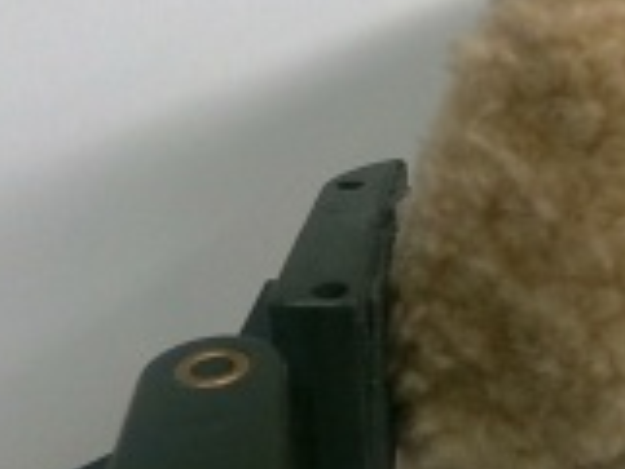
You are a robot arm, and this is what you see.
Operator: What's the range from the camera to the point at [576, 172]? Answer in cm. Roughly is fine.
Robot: 7 cm from the camera.
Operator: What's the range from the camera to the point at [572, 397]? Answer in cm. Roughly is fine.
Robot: 8 cm from the camera.
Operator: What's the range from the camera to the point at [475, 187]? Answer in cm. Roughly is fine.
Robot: 8 cm from the camera.
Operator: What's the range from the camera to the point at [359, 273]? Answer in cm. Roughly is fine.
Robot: 9 cm from the camera.
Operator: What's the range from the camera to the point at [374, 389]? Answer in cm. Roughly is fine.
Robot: 8 cm from the camera.
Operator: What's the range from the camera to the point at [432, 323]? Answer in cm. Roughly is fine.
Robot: 8 cm from the camera.
